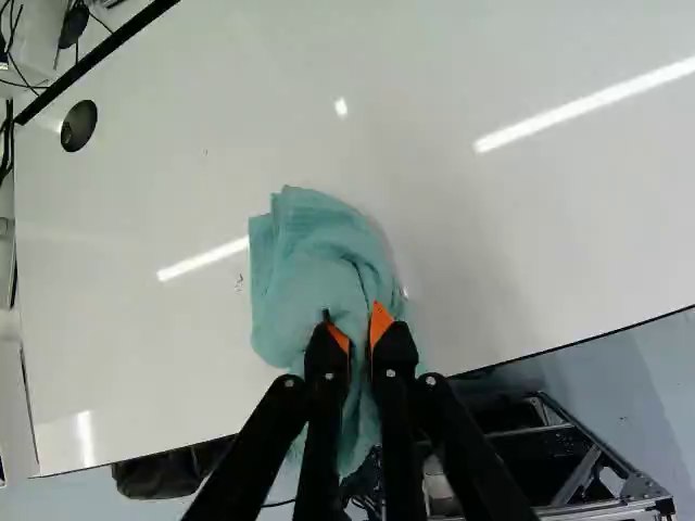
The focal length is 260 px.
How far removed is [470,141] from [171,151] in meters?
0.370

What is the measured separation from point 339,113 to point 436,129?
0.106 metres

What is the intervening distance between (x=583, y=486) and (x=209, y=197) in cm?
71.3

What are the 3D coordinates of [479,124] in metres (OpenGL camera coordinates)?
(0.116, 0.137, -0.244)

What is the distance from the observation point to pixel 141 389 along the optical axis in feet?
1.026

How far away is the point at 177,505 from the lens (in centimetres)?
116.6

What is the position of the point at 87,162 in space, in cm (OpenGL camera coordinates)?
(-41.2, 16.4, -38.6)

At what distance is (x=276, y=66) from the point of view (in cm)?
31.1

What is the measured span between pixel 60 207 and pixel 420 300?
560 mm

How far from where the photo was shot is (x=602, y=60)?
0.222 m

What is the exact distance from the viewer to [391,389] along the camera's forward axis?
0.389 ft

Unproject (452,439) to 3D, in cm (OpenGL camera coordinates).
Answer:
(3.6, -6.5, -9.8)

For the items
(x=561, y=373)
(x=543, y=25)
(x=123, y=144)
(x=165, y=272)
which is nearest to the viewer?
(x=543, y=25)

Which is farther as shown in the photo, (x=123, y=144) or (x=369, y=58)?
(x=123, y=144)

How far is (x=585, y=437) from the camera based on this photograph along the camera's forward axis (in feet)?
1.720

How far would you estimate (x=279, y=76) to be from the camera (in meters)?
0.308

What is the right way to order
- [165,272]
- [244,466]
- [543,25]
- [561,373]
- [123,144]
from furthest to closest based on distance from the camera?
[561,373]
[123,144]
[165,272]
[543,25]
[244,466]

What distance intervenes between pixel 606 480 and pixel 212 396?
2.126 ft

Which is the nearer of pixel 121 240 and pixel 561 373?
pixel 121 240

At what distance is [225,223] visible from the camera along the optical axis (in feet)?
1.009

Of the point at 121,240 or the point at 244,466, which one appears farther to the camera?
the point at 121,240

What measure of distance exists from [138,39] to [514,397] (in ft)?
3.969

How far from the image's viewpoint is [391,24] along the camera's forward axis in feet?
0.912
